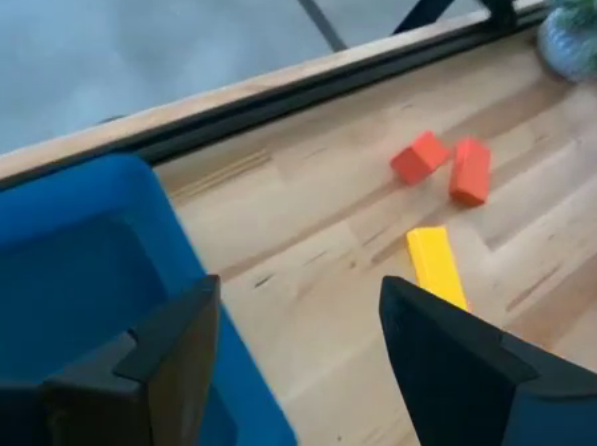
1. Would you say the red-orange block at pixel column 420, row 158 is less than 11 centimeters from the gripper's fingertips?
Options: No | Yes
No
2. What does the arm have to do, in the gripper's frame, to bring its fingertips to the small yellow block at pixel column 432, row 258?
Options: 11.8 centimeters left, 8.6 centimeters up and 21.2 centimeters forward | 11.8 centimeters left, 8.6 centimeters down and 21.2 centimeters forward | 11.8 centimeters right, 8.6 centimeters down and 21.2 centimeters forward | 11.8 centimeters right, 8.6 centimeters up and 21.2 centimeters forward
11.8 centimeters right, 8.6 centimeters down and 21.2 centimeters forward
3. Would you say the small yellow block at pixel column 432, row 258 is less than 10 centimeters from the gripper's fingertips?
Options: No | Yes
No
